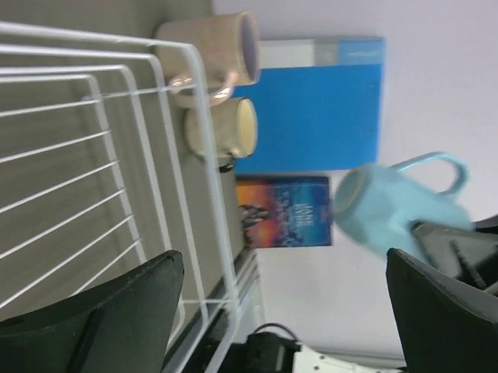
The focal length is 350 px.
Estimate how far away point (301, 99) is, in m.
0.665
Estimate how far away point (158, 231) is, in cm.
45.6
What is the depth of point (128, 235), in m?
0.395
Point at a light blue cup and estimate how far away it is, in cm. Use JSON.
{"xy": [378, 204], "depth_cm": 29.5}
